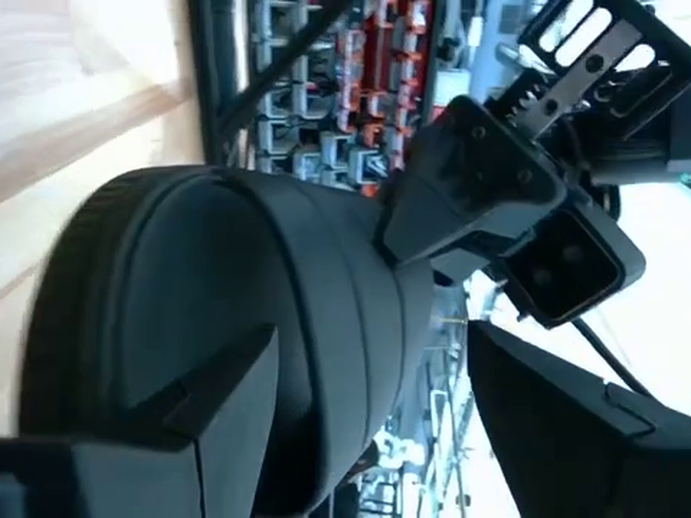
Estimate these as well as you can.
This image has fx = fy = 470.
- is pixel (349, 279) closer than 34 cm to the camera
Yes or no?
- yes
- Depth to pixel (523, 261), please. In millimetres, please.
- ~231 mm
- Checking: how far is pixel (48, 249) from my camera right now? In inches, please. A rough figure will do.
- ~10 in
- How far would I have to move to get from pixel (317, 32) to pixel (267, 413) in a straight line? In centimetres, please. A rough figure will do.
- ~40 cm
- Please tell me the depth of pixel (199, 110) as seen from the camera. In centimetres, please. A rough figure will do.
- ~46 cm
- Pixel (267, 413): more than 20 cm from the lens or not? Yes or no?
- no
